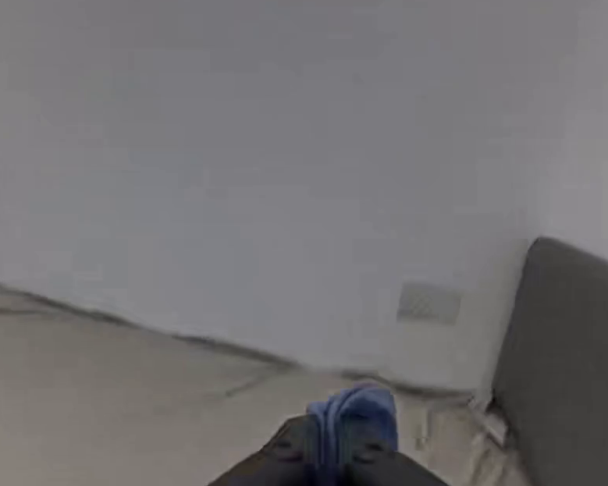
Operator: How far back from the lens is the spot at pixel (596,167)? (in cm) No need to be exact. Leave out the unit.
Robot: 94
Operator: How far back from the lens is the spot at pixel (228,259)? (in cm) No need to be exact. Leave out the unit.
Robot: 128
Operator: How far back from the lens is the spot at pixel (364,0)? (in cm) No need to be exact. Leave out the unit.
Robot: 110
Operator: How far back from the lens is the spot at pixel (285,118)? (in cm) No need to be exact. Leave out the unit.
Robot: 119
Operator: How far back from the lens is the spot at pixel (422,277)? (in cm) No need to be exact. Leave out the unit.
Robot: 123
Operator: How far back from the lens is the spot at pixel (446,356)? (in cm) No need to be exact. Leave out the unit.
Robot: 127
